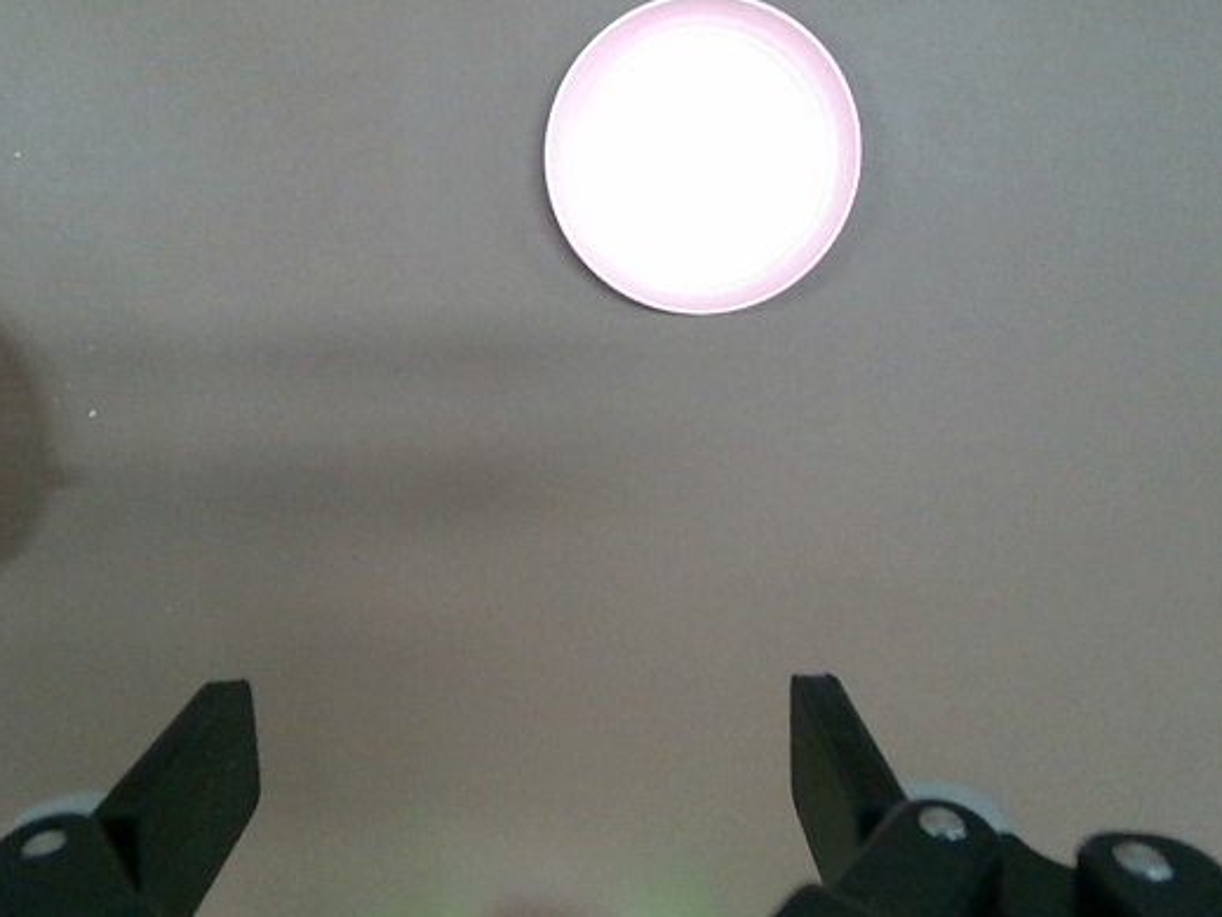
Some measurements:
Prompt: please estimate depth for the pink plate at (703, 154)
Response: The camera is 58.3 centimeters from the pink plate at (703, 154).

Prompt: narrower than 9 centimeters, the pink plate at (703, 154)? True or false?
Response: false

